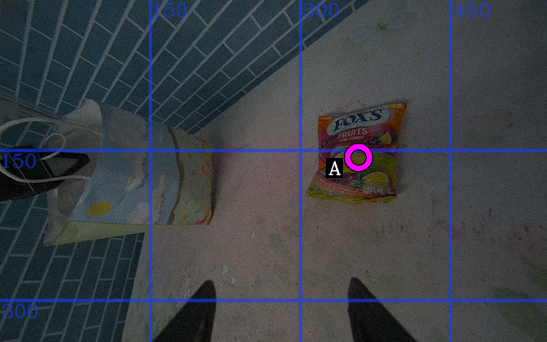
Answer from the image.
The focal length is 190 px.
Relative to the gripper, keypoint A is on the right.
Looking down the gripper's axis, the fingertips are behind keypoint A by 19 centimetres.
